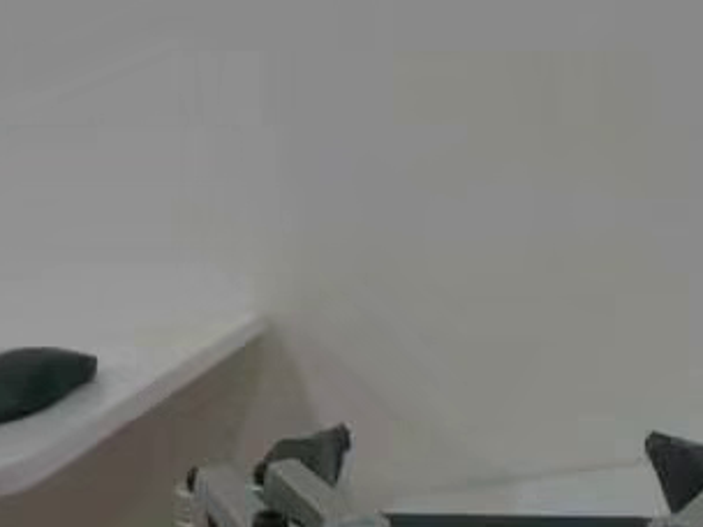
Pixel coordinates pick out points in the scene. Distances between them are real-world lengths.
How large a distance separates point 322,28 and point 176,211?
0.721 feet

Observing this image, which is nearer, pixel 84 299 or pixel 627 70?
pixel 627 70

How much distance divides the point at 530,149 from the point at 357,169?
0.16m

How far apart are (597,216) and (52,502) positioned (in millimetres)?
647

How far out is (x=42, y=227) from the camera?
78.7 cm

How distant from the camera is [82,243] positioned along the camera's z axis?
30.71 inches

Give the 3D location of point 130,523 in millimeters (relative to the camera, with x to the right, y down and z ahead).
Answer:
(-228, 274, 846)

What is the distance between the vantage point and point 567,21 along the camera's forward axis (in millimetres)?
613

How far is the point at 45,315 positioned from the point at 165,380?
0.850 ft

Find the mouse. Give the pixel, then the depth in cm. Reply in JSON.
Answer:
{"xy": [28, 384], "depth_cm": 58.4}

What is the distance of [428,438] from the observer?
2.392 feet

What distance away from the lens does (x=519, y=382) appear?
2.268 ft

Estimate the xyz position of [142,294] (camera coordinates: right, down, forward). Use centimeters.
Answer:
(-19.8, 3.0, 77.6)

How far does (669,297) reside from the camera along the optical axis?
2.085 feet

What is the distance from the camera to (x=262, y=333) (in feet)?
2.47

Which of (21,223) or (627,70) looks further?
(21,223)

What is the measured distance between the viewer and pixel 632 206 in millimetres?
629

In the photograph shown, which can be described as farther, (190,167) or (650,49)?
(190,167)
